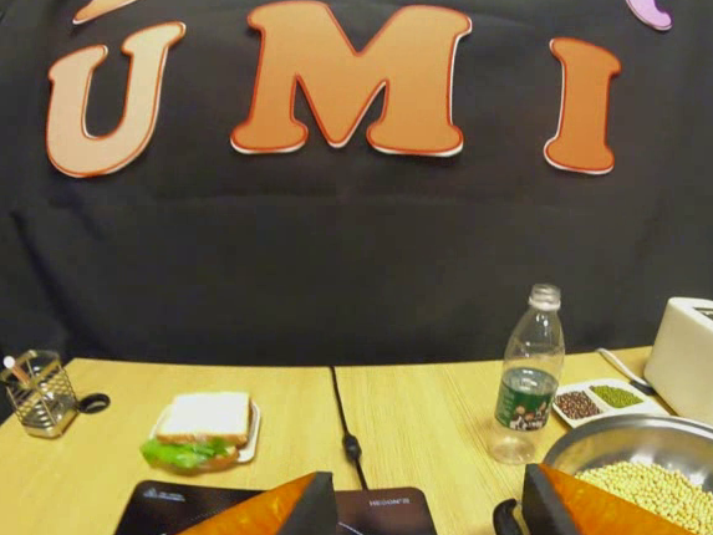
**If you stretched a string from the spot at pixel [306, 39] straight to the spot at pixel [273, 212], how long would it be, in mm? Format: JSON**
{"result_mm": 315}

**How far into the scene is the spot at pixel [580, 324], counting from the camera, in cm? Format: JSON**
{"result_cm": 63.2}

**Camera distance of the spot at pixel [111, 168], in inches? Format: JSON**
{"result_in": 21.6}

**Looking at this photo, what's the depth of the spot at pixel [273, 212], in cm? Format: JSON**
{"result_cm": 58.9}

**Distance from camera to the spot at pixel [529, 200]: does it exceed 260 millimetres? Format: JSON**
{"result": true}

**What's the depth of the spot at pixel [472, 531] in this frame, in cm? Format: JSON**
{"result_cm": 26.8}

